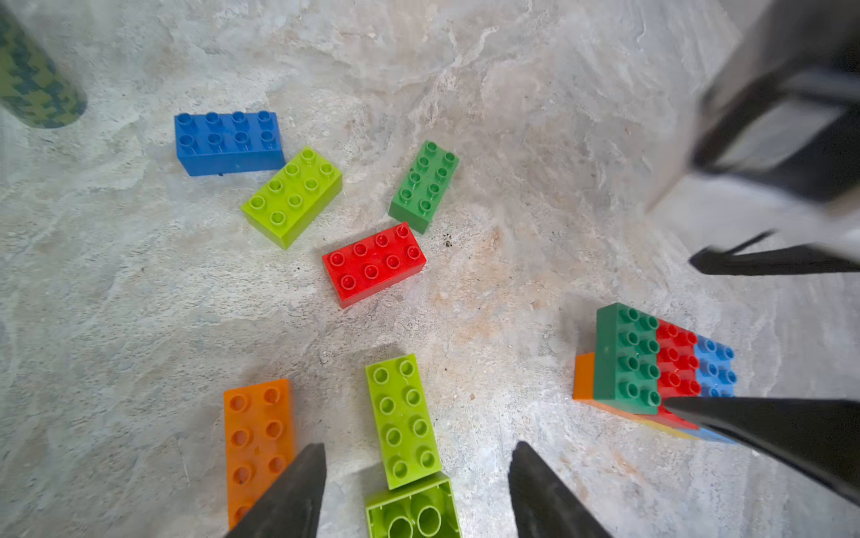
Operator: real length of the lime lego brick @ [306, 184] (centimetres)?
Robot: ~6.2 cm.
